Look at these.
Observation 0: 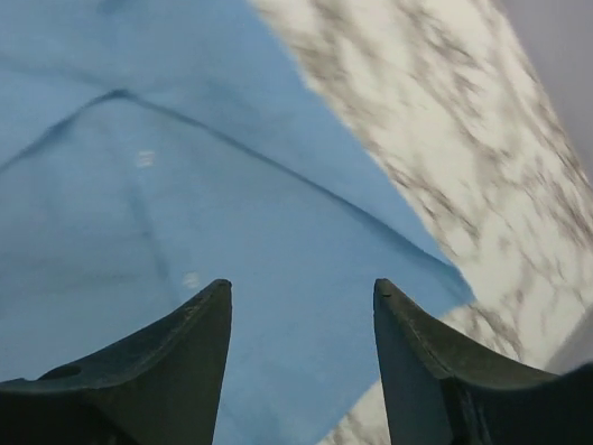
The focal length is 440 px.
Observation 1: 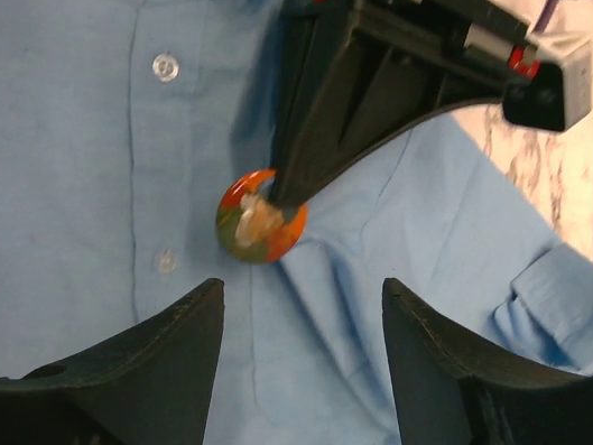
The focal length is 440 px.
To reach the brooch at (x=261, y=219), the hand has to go left.
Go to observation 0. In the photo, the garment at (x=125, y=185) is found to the left of the gripper.
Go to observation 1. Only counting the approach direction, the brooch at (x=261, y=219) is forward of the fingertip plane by 47 mm.
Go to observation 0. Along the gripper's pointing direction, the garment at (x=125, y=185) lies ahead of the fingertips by 145 mm.
